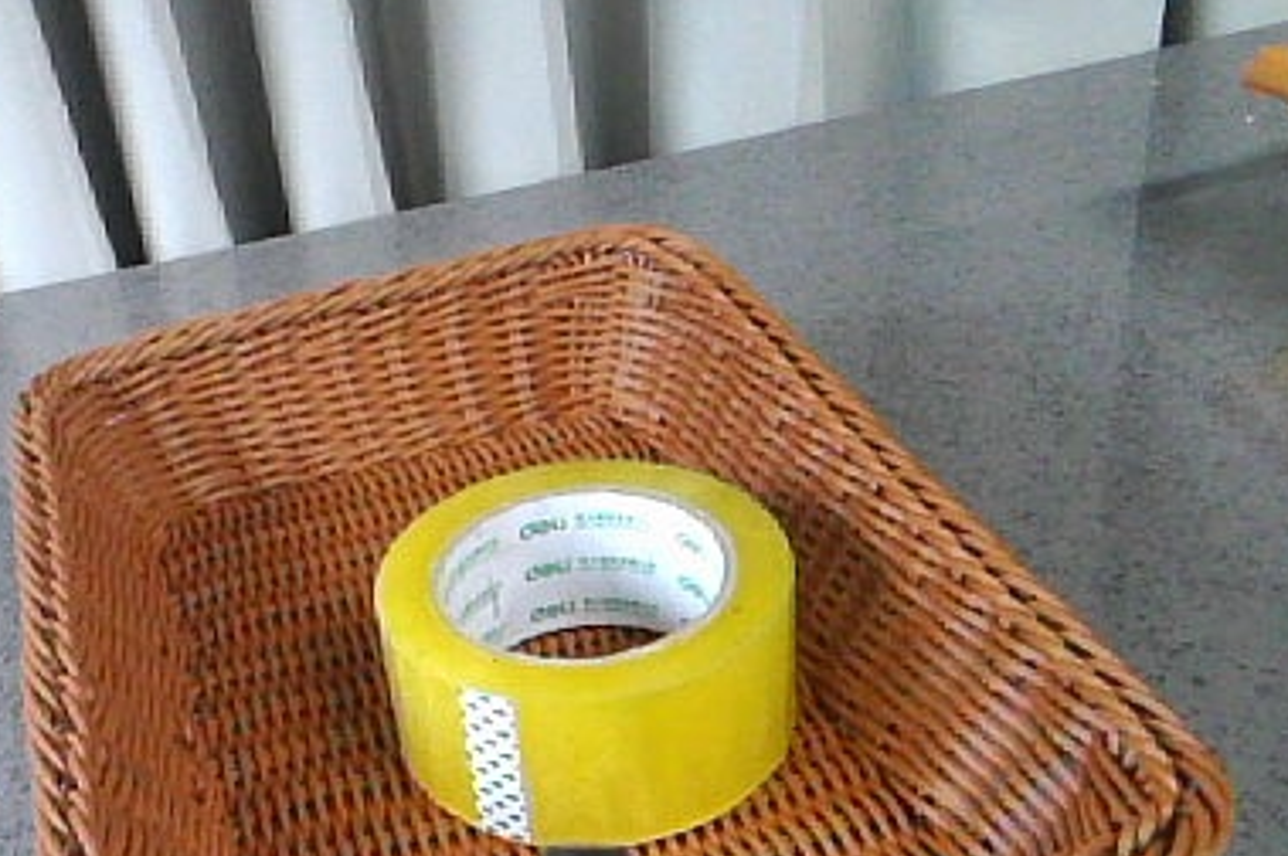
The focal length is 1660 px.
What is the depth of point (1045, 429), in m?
0.57
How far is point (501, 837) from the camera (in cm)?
43.0
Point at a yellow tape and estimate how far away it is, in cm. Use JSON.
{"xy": [637, 745], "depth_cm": 40.1}
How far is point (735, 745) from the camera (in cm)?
41.3
